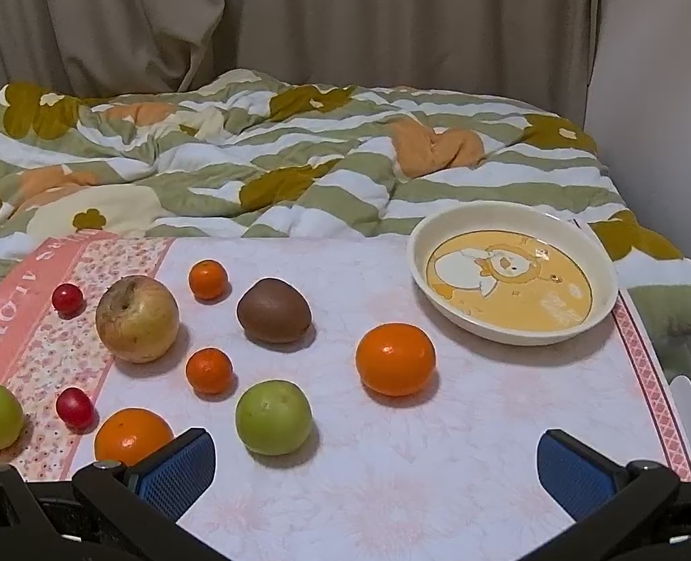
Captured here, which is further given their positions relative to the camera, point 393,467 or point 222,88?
point 222,88

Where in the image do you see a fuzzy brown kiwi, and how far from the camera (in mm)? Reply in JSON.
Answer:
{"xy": [274, 311], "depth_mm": 404}

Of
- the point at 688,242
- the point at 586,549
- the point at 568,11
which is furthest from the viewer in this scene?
the point at 568,11

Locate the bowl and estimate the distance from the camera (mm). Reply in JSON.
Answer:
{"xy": [513, 334], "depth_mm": 375}

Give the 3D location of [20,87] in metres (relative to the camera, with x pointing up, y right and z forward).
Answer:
(0.542, -0.889, 1.101)

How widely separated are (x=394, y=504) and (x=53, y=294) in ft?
1.229

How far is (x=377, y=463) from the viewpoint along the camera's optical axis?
331 millimetres

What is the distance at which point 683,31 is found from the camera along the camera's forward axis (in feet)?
2.675

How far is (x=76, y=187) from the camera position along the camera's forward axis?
96.6cm

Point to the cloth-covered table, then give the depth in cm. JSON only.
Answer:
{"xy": [434, 494], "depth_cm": 31.1}

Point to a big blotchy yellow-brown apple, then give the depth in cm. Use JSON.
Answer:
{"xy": [136, 319], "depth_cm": 37.1}

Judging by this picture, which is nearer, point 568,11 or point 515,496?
point 515,496

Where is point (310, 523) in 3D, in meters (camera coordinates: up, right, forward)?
(-0.154, -0.024, 0.297)

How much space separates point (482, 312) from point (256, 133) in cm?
93.6

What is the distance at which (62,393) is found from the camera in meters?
0.351

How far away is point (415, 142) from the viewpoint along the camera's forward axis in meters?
1.043

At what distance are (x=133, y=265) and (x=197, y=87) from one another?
1.183 metres

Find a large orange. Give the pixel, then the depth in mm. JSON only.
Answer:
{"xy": [133, 436], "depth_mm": 297}

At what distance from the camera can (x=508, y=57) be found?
1.464 metres

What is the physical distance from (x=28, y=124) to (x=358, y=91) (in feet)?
2.909

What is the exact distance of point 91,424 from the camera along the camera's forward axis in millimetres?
356

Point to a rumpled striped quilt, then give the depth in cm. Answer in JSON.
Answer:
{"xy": [264, 168], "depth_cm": 105.1}

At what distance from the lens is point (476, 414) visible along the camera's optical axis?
360mm
